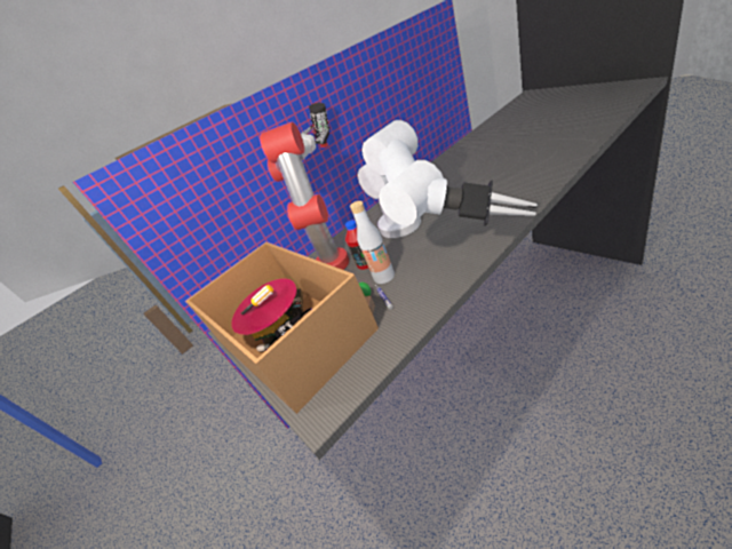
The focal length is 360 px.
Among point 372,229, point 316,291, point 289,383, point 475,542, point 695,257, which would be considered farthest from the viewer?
point 695,257

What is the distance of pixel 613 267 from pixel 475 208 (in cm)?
163.2

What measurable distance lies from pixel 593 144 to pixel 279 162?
3.309 feet

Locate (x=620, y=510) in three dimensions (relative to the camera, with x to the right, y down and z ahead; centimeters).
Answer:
(84.2, 78.1, 119.8)

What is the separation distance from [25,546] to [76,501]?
254 millimetres

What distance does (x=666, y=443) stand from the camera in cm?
129.9

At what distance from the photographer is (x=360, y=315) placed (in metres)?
0.80

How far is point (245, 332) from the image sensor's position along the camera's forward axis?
0.86 m

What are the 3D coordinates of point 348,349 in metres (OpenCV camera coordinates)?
(-0.039, 0.166, 0.803)

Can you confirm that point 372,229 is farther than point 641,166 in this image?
No

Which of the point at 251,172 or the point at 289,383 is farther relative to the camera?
the point at 251,172

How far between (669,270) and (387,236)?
1.65m

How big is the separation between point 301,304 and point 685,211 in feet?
7.93

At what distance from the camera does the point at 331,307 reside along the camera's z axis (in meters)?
0.74

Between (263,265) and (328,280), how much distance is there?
10.42 inches

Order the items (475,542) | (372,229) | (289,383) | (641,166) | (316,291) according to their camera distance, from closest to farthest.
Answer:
(289,383) → (372,229) → (316,291) → (475,542) → (641,166)

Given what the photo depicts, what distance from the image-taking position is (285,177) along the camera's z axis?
0.97 meters

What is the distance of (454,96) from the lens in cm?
200.7

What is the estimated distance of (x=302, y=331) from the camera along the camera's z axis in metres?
0.70

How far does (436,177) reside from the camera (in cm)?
80.5

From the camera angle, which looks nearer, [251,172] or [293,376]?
[293,376]

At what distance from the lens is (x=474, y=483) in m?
1.40

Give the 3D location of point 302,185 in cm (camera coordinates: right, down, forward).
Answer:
(-17.0, -23.7, 96.9)
